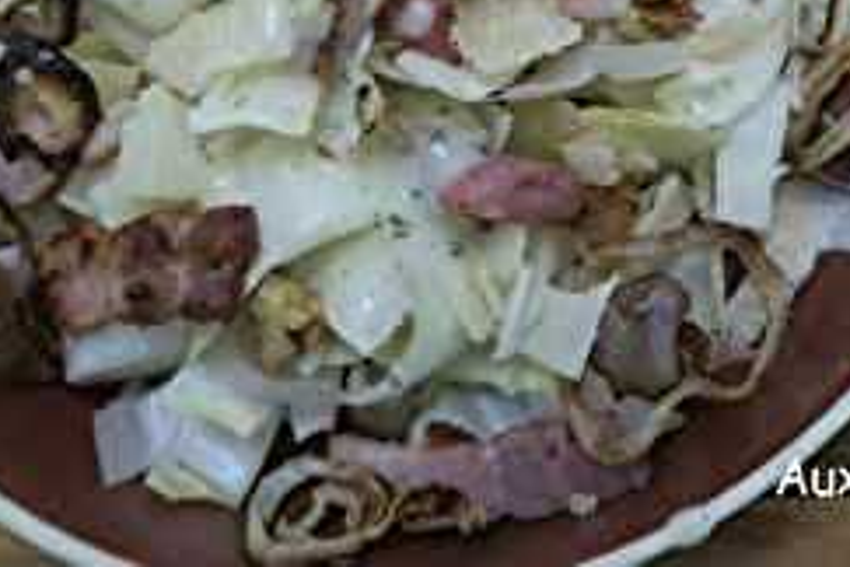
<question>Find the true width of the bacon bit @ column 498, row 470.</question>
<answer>1.6 cm</answer>
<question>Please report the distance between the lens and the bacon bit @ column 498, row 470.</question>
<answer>44.2 cm</answer>
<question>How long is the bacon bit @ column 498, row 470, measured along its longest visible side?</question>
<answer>5.6 cm</answer>
